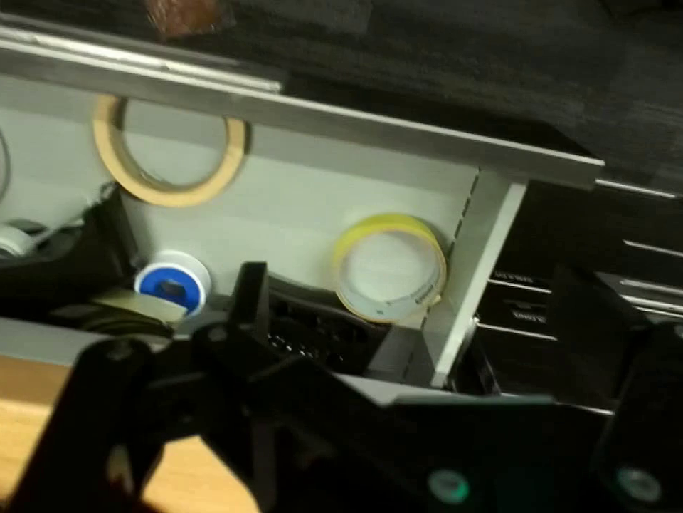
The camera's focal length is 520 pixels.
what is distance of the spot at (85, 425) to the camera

0.083 meters

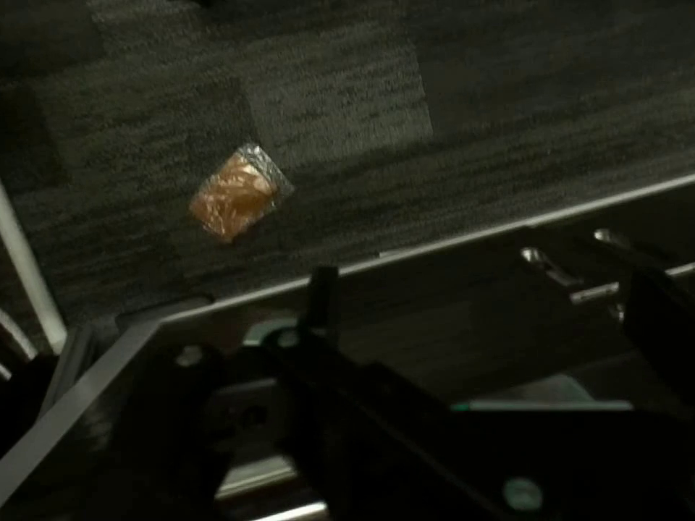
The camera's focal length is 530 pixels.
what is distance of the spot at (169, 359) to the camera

0.109 meters

